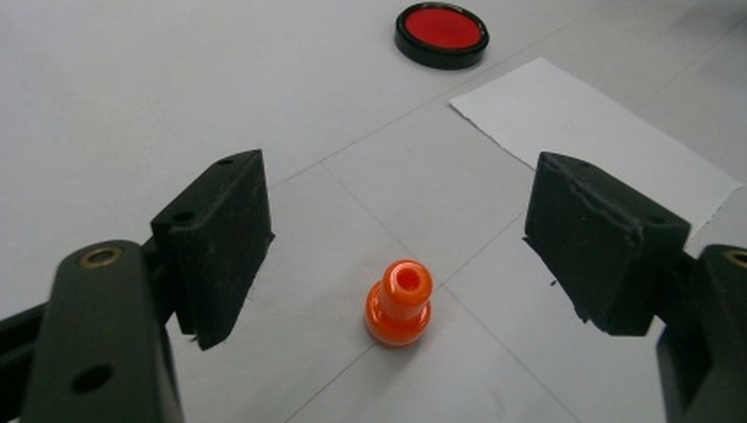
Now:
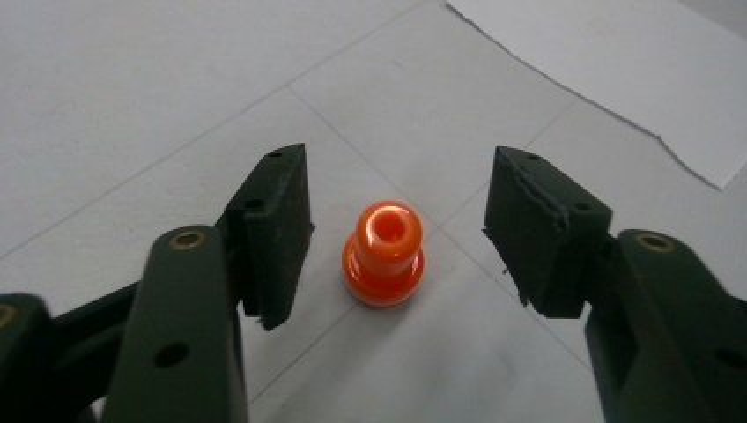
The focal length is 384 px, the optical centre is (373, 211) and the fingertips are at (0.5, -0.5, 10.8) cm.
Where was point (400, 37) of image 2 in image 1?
[412, 129]
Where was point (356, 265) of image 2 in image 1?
[378, 309]
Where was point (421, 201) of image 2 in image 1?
[428, 262]
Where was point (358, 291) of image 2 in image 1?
[377, 332]
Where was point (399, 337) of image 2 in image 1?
[408, 373]
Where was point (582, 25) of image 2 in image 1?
[558, 126]
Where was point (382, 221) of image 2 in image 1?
[402, 274]
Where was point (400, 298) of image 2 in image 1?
[411, 339]
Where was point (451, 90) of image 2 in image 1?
[453, 174]
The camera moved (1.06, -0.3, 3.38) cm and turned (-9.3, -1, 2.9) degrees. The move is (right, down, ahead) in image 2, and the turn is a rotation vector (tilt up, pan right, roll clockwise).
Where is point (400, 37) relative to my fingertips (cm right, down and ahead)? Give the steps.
In image 1: (412, 129)
Lens distortion: small
With the camera's turn undone = (412, 129) rotated by (9.3, 1, -2.9) degrees = (415, 58)
Shift in y = 58 - 37 = 21 px
Pixels from centre = 58 - 211 = -153 px
Depth = (focal length * move down - pixels from centre * move ahead) / shift = (384 * (-0.3) - (-153) * 3.38) / 21 = (-115.2 - (-517.14)) / 21 = 401.94 / 21 = 19.1 cm
Right of the camera = (x - centre x) * depth / focal length = (400 - 373) * 19.1 / 384 = 1.3 cm
Down from the camera = (y - centre y) * depth / focal length = (37 - 211) * 19.1 / 384 = -8.7 cm
Offset = (right, down, depth) - fingertips = (1.3, -8.7, 19.1) - (0.5, -0.5, 10.8) = (0.8, -8.2, 8.3) cm
Between the fingers? no
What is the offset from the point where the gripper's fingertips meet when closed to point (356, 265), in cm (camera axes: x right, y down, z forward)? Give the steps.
In image 1: (378, 309)
Lens distortion: small
With the camera's turn undone = (378, 309) rotated by (9.3, 1, -2.9) degrees = (388, 244)
Shift in x = 388 - 356 = 32 px
Pixels from centre = 388 - 373 = 15 px
Depth = (focal length * move right - pixels from centre * move ahead) / shift = (384 * 1.06 - 15 * 3.38) / 32 = (407.04 - 50.7) / 32 = 356.34 / 32 = 11.1 cm
Right of the camera = (x - centre x) * depth / focal length = (356 - 373) * 11.1 / 384 = -0.5 cm
Down from the camera = (y - centre y) * depth / focal length = (265 - 211) * 11.1 / 384 = 1.6 cm
Offset = (right, down, depth) - fingertips = (-0.5, 1.6, 11.1) - (0.5, -0.5, 10.8) = (-1.0, 2.1, 0.3) cm
Between the fingers? no
